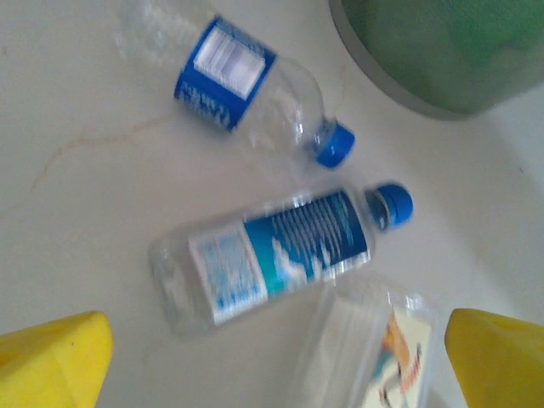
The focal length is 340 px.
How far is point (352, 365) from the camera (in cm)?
16.2
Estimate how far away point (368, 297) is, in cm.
17.4
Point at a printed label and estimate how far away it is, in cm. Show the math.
Pixel: (229, 64)
Edges: (199, 113), (247, 34)
Apparent size = sqrt((247 - 199)^2 + (113 - 34)^2) = 92 px
True size: about 5.3 cm
Distance = focal length * true size / apparent size = 340 * 5.3 / 92 = 19.6 cm
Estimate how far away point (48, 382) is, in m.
0.07
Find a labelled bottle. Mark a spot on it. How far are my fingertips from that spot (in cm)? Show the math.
Where the fingertips would meet: pixel (278, 327), depth: about 9.4 cm
Labelled bottle: pixel (219, 267), depth: about 15.9 cm
Ahead = object depth - fingertip depth = 15.9 - 9.4 = 6.5 cm
Right of the fingertips: about -2.7 cm
Down from the fingertips: about -0.4 cm
Straight-line distance = sqrt(ahead^2 + right^2 + down^2) = sqrt(6.5^2 + (-2.7)^2 + (-0.4)^2) = 7.0 cm
